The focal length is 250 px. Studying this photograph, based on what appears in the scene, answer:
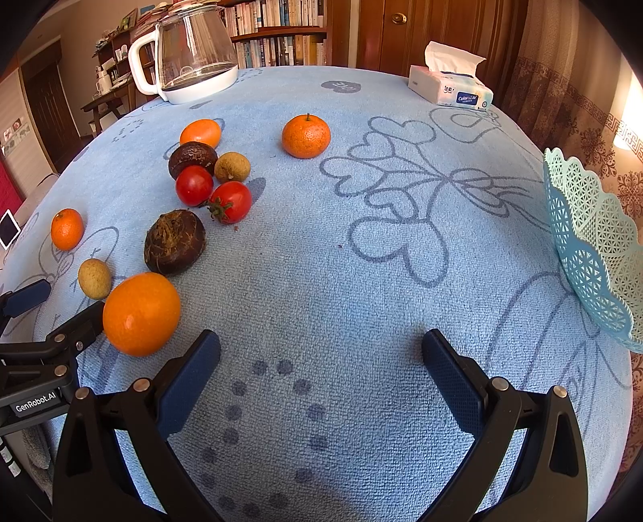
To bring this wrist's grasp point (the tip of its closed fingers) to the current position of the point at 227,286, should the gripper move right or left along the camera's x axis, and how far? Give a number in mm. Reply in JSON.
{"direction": "left", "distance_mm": 50}

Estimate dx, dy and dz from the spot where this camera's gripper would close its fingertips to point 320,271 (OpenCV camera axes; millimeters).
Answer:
(-1, -32, 1)

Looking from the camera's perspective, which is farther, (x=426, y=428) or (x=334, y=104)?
(x=334, y=104)

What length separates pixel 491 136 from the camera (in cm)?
24.0

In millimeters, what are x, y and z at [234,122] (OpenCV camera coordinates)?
(-95, -159, 236)

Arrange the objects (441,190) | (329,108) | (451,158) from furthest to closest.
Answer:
1. (329,108)
2. (451,158)
3. (441,190)

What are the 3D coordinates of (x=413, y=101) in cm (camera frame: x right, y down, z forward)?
(13.5, -23.2, 28.2)

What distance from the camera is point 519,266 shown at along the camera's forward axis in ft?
0.426

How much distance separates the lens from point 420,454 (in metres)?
0.076

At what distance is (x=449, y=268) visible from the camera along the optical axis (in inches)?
5.13

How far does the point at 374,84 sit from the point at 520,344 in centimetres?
41.2

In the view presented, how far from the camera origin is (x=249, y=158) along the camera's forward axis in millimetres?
193

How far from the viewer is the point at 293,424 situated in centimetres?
8.7

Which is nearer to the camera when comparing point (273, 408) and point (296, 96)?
point (273, 408)

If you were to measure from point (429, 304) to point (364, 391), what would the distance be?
0.180 feet

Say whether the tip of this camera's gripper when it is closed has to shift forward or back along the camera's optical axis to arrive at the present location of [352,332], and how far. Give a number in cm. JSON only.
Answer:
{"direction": "back", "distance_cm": 1.8}

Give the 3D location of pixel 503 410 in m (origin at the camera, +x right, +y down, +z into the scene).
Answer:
(0.055, 0.044, 0.048)

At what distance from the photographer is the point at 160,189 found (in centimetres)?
17.6

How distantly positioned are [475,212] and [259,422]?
0.192m

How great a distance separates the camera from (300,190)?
6.59 inches

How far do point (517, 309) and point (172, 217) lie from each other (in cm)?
21.4

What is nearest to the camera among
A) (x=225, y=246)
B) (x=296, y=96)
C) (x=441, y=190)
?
(x=225, y=246)

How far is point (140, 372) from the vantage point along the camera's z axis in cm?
9.3

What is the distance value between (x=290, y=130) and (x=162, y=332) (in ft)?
0.543

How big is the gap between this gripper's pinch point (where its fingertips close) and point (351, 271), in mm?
36

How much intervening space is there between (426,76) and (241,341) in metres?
0.425

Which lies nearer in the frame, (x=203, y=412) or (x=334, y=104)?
(x=203, y=412)
